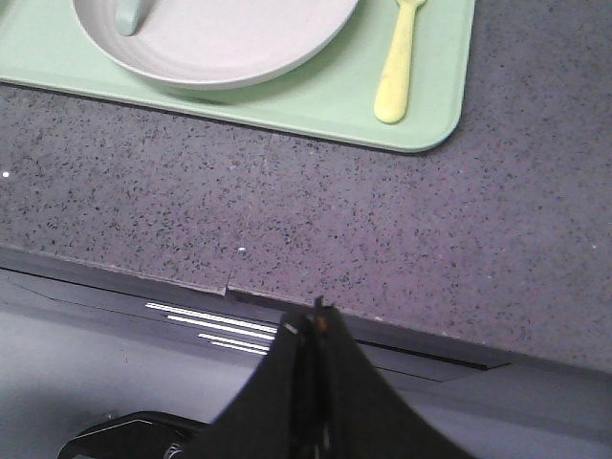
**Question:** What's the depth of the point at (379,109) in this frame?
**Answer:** Approximately 13.0 inches.

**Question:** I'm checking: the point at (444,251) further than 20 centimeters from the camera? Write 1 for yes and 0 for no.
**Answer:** 1

